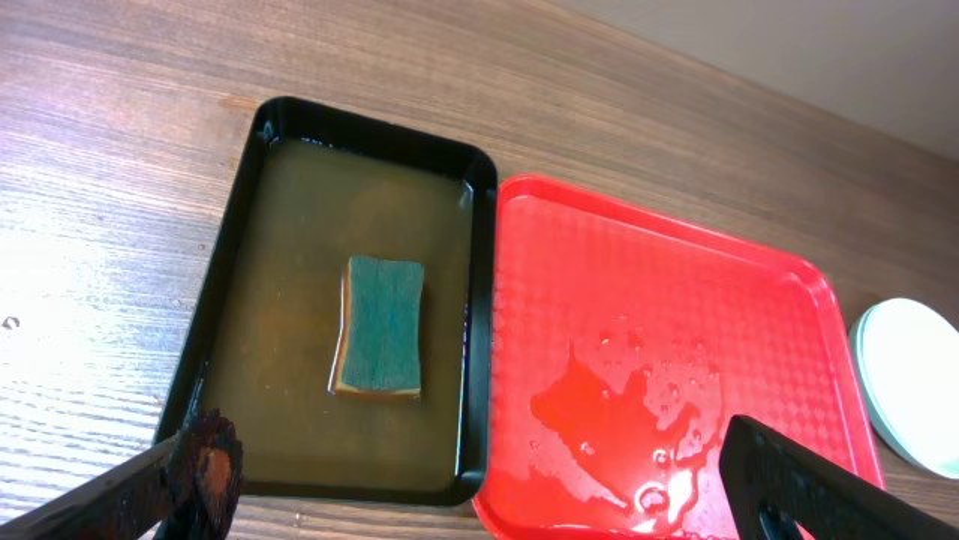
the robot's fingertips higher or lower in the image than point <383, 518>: Higher
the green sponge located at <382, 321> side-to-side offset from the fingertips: Left by 66 millimetres
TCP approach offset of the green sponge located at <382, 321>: 205 millimetres
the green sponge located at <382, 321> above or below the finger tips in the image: Above
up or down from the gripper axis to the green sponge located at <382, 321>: Down
